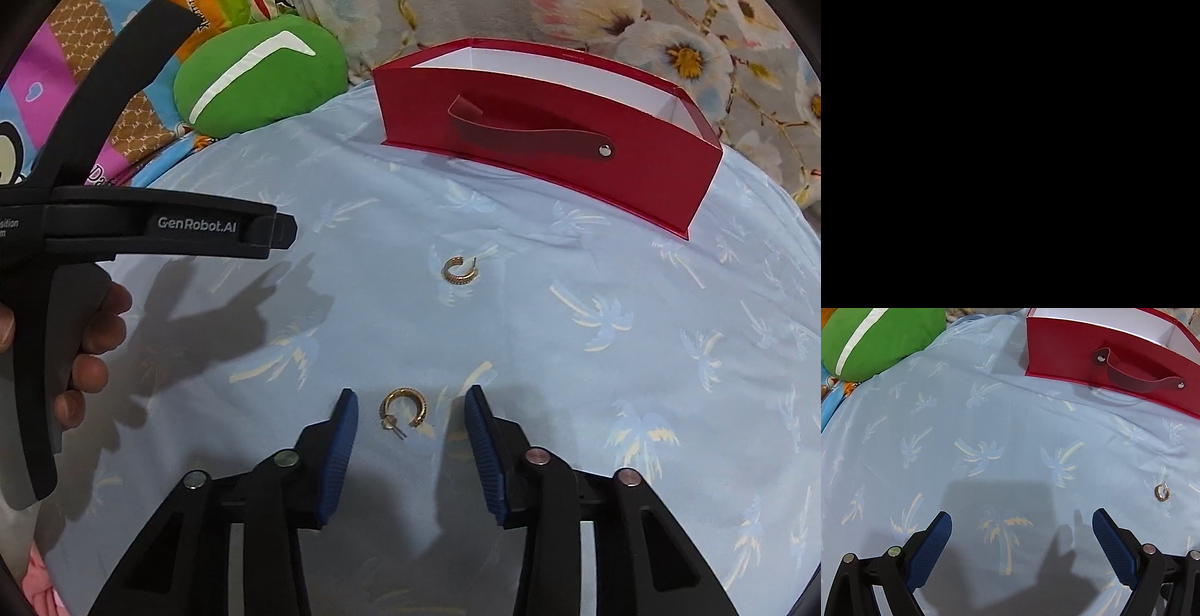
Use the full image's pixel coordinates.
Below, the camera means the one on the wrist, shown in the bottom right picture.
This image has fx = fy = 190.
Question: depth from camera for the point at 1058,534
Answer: 13.3cm

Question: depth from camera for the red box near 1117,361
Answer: 17.6cm

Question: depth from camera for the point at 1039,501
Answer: 14.9cm

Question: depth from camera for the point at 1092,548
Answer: 12.4cm

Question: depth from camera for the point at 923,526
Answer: 14.4cm

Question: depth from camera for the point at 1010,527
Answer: 14.0cm

